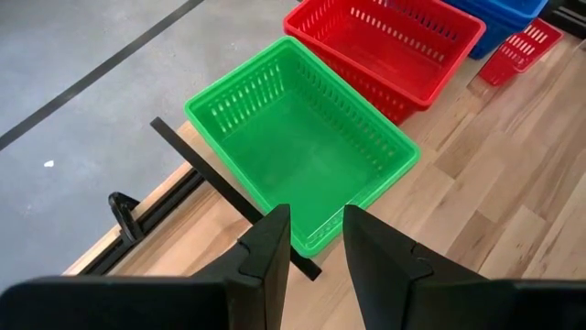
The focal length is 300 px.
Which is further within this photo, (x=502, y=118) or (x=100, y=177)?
(x=100, y=177)

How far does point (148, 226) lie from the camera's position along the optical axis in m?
0.408

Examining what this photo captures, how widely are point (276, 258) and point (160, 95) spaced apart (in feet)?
5.525

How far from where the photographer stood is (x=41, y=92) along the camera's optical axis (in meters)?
1.584

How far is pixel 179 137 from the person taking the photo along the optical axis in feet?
0.904

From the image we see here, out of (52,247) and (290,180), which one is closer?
(290,180)

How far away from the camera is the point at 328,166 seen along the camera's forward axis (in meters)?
0.280

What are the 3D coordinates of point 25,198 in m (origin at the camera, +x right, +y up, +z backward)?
(-1.249, -0.142, -1.357)

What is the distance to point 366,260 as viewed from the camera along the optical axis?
8.2cm

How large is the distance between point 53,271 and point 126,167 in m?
0.517

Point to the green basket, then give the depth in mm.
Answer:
(302, 146), 289 mm

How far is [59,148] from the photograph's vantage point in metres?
1.448

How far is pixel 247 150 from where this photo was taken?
288 mm

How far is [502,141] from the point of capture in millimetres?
454

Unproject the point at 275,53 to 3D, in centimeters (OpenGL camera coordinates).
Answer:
(-1.8, 10.2, -26.4)

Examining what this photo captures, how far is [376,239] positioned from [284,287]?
31mm

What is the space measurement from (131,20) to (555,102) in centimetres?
206.9

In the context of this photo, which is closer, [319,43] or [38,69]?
[319,43]
